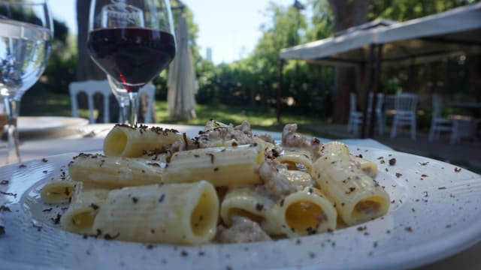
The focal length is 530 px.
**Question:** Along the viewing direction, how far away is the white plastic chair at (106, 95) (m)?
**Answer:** approx. 2.941 m

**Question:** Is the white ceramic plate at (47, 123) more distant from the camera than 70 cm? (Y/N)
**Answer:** Y

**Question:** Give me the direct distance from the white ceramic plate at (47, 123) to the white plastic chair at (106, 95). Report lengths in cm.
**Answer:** approx. 123.4 cm

